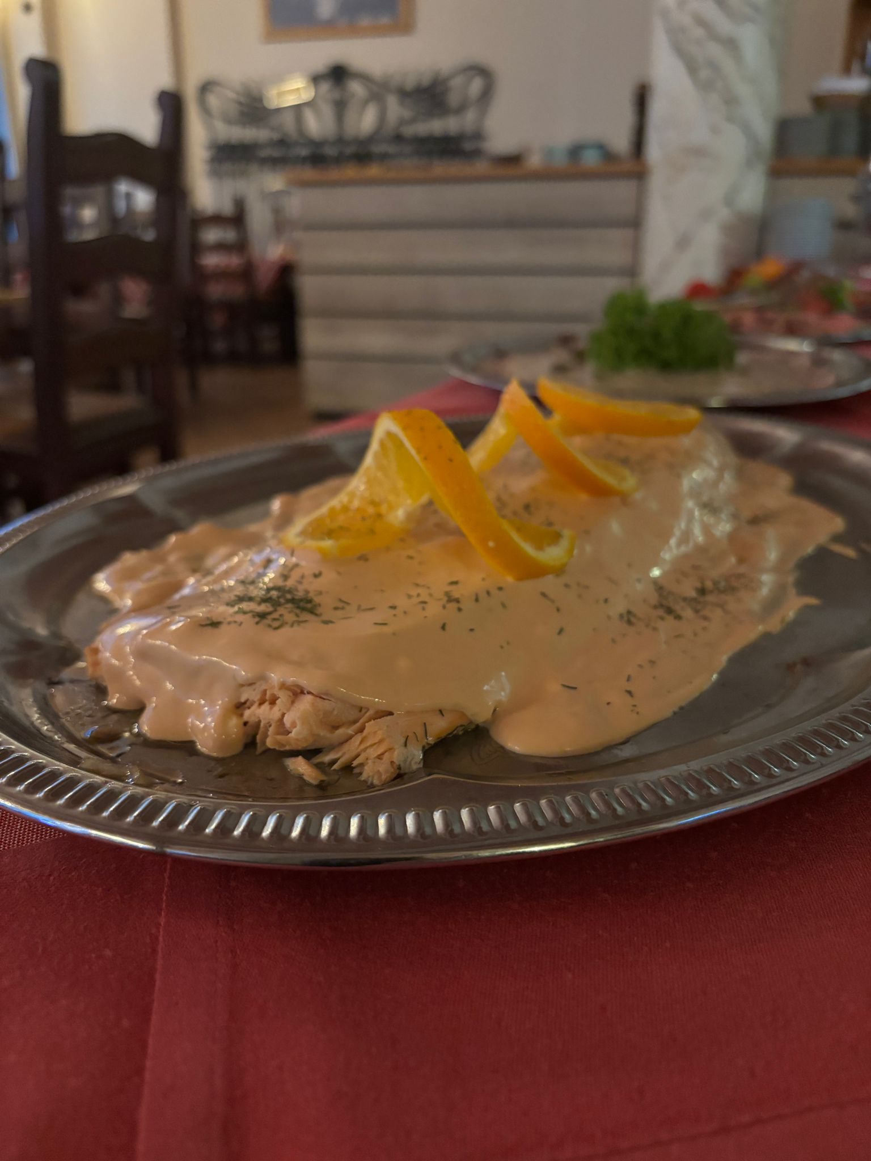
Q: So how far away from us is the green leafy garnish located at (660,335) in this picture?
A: ~0.77 m.
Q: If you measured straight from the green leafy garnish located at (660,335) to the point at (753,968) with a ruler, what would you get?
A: ~0.47 m.
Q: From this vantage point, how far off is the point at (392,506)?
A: ~0.52 m.
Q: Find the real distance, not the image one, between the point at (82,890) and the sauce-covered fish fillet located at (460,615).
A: ~0.16 m.
